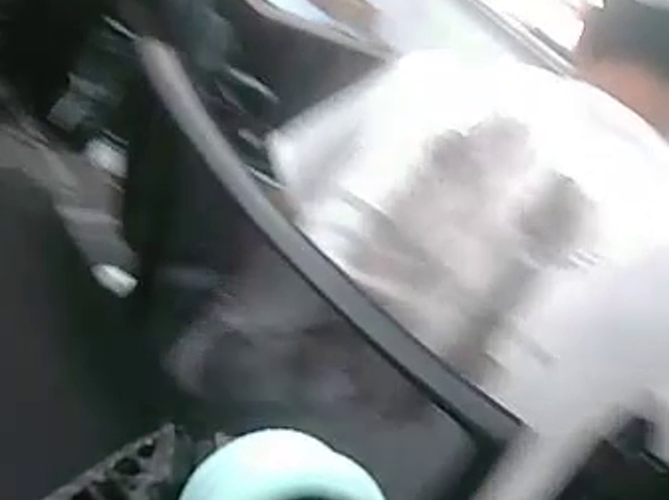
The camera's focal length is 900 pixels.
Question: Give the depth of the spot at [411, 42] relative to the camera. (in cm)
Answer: It's about 256.8 centimeters away.

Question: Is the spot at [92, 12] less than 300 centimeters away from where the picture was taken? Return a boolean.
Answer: true

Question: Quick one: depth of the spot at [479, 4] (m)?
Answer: Looks like 2.475 meters.

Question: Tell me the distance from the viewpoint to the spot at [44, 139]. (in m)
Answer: I'd say 2.237 meters.

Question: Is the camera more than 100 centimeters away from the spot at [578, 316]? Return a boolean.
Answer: false

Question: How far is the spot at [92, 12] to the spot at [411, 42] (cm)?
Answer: Roughly 88.4 centimeters.

